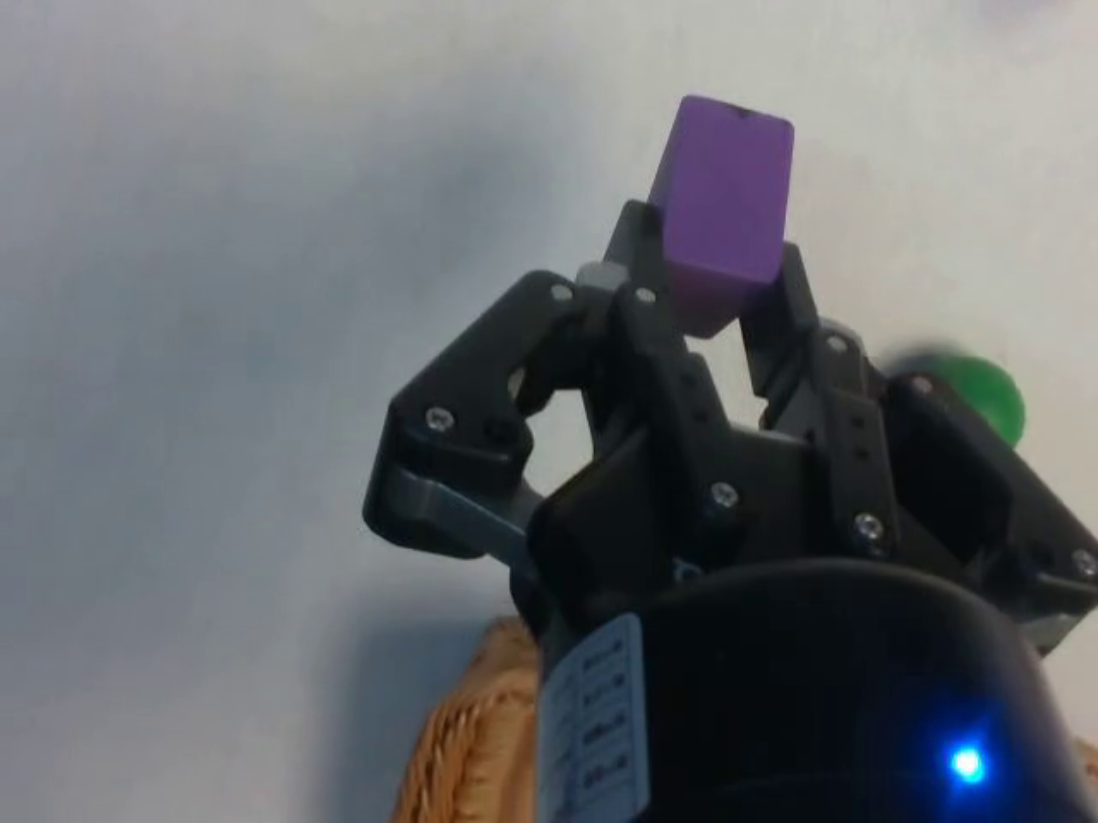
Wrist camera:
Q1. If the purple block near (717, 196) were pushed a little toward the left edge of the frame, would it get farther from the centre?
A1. no

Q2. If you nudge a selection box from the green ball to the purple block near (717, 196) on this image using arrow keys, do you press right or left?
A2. left

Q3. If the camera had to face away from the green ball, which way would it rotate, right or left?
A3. left

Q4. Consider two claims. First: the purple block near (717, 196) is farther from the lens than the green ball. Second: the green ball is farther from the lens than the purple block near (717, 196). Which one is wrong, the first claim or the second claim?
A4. the first claim

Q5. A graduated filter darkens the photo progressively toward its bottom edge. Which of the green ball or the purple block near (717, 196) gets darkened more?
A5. the green ball

